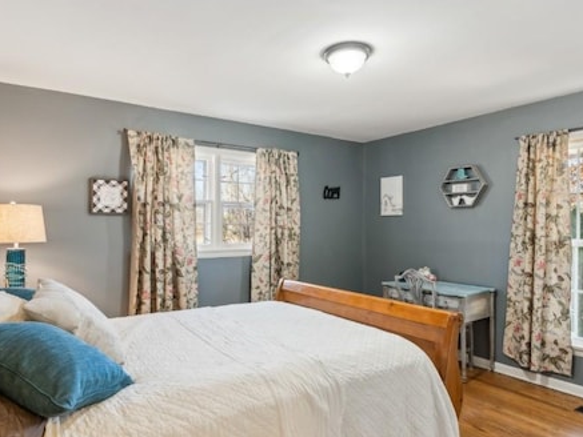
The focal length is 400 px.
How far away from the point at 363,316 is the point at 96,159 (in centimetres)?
250

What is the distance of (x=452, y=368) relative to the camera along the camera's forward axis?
189 cm

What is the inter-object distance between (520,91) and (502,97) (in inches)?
6.8

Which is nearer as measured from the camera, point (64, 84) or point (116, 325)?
point (116, 325)

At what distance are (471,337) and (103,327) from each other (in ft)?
10.9

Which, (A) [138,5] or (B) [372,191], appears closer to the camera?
(A) [138,5]

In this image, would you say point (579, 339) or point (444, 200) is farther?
point (444, 200)

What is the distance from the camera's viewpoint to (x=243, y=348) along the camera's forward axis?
5.85 ft

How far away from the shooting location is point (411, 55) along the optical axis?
8.46ft

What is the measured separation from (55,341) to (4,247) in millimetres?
2261

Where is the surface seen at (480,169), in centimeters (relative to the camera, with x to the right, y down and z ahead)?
(179, -46, 393)

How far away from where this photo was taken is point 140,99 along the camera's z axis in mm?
3375

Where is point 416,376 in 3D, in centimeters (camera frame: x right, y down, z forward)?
(53, 68, 172)

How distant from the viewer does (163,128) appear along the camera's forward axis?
11.9ft

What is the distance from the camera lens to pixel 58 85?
3053 millimetres

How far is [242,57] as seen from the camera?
102 inches

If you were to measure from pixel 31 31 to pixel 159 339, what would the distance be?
6.01 feet

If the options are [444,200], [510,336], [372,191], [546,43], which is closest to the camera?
[546,43]

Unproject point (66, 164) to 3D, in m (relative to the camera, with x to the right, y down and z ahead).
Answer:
(-1.82, -0.43, 3.19)

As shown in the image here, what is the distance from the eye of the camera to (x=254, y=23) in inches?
85.5

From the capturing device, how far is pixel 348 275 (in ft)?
16.3

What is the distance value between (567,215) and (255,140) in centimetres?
283

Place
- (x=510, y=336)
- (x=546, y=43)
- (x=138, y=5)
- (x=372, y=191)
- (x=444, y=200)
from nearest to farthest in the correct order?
(x=138, y=5) < (x=546, y=43) < (x=510, y=336) < (x=444, y=200) < (x=372, y=191)
